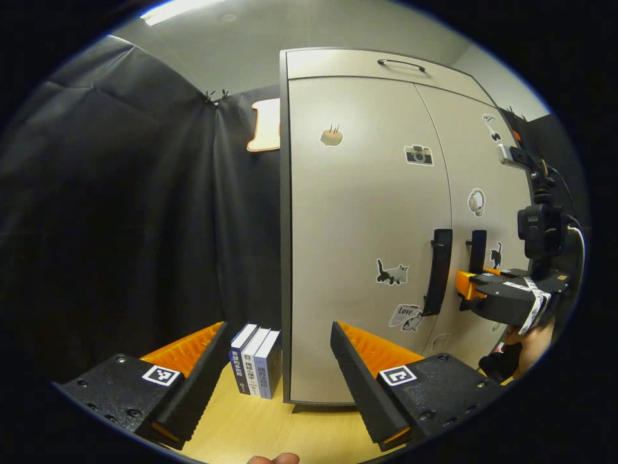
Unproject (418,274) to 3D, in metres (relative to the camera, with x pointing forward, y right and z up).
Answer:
(0.288, 0.176, -0.075)

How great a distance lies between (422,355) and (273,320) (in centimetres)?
63.1

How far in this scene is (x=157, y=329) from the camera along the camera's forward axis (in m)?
0.420

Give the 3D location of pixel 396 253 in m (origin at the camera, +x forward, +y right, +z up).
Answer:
(0.291, 0.134, -0.036)

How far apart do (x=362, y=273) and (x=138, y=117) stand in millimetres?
687

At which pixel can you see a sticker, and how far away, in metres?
(405,316), 0.293 metres

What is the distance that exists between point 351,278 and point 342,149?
221 millimetres

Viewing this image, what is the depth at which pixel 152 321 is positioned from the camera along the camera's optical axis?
411 millimetres

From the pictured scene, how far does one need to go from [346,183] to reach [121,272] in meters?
0.544

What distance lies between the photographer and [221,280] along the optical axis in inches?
30.67

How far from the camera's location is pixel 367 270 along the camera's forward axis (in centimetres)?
29.7

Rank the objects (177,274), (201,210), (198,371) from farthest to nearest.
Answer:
(201,210), (177,274), (198,371)

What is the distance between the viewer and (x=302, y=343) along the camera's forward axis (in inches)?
12.33

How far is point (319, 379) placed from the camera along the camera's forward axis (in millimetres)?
315

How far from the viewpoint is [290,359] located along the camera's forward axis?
1.053 feet

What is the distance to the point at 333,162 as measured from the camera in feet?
0.965

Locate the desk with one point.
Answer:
[269, 428]

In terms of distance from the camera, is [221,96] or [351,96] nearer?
[351,96]
